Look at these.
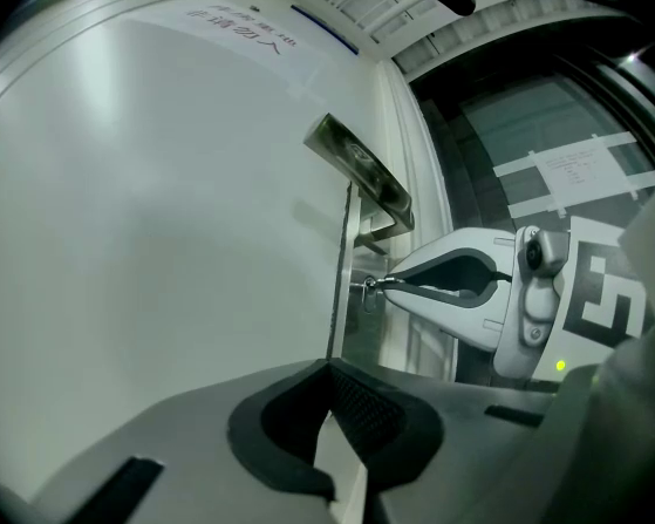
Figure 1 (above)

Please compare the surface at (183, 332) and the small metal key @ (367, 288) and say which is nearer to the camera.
the surface at (183, 332)
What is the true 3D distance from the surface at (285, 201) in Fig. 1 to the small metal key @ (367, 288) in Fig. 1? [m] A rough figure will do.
~0.12 meters
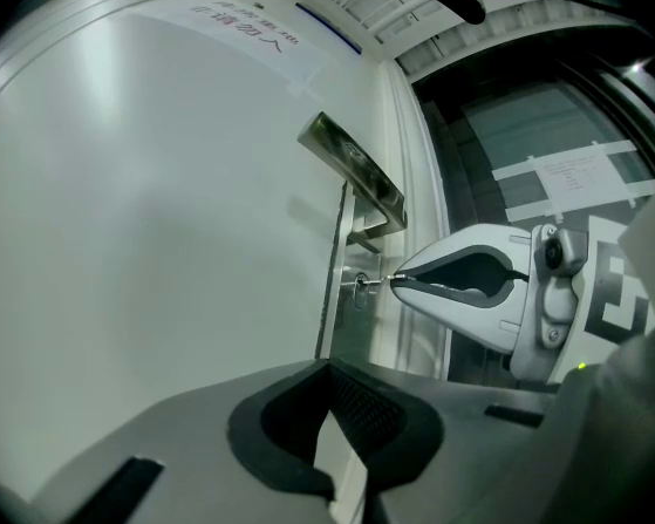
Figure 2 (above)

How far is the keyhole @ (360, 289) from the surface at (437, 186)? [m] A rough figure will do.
~0.30 meters
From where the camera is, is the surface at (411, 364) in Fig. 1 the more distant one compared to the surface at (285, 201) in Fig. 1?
yes
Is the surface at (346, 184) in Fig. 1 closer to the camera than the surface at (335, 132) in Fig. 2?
no
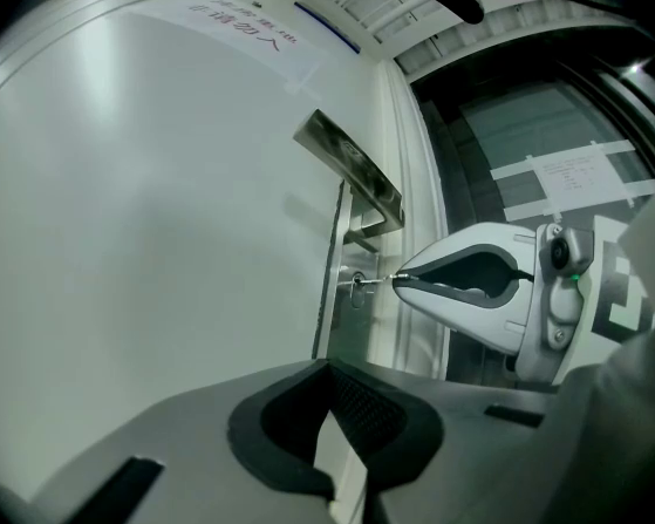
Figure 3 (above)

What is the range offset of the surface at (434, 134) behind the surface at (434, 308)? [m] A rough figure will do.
~0.47 meters
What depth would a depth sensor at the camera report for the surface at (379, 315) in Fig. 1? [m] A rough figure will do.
~0.19 meters
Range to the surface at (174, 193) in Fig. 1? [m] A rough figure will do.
~0.09 meters
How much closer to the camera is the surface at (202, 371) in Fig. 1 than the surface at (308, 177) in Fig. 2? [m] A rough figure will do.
0.09 meters
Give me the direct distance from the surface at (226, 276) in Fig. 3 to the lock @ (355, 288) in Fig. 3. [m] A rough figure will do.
~0.12 meters
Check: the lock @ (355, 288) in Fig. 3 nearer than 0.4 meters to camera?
yes
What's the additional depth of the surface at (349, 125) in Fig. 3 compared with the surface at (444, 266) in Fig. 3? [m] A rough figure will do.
~0.13 meters
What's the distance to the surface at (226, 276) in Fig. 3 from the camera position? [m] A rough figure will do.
~0.11 meters
